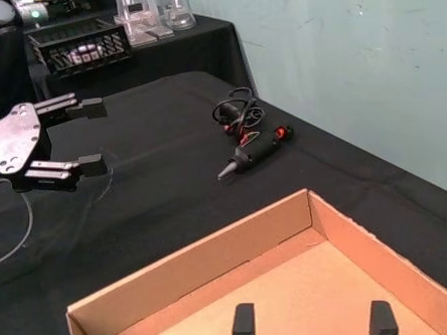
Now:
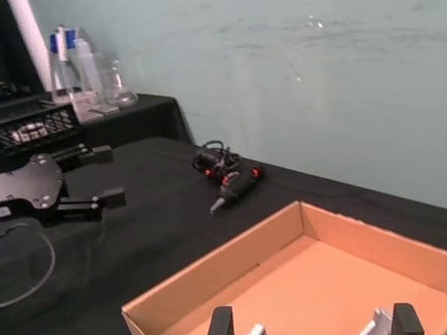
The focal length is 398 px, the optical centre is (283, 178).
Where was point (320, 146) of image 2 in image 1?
[378, 95]
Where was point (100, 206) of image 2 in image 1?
[73, 175]
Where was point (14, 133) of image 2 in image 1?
[67, 54]
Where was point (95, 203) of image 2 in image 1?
[66, 172]
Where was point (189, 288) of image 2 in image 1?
[154, 287]
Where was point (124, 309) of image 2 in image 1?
[69, 309]
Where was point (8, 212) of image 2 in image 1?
out of view
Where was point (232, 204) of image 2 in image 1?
[245, 170]
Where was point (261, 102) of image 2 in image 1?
[318, 36]
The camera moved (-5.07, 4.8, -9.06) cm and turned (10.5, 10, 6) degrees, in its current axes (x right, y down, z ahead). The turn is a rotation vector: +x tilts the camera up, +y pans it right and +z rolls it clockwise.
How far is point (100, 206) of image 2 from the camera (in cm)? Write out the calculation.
In image 1: (73, 175)
Lens distortion: small
With the camera's turn undone = (73, 175) rotated by (-10.5, -10, -6) degrees = (-27, 282)
Shift in x = -27 - 100 = -127 px
Pixels from centre = -27 - 283 = -310 px
Depth = (focal length * move right - pixels from centre * move ahead) / shift = (398 * (-5.07) - (-310) * (-9.06)) / (-127) = (-2017.86 - 2808.6) / (-127) = -4826.46 / (-127) = 38.0 cm
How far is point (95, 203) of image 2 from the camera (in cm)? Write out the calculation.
In image 1: (66, 172)
Lens distortion: small
With the camera's turn undone = (66, 172) rotated by (-10.5, -10, -6) degrees = (-36, 280)
Shift in x = -36 - 95 = -131 px
Pixels from centre = -36 - 283 = -319 px
Depth = (focal length * move right - pixels from centre * move ahead) / shift = (398 * (-5.07) - (-319) * (-9.06)) / (-131) = (-2017.86 - 2890.14) / (-131) = -4908 / (-131) = 37.5 cm
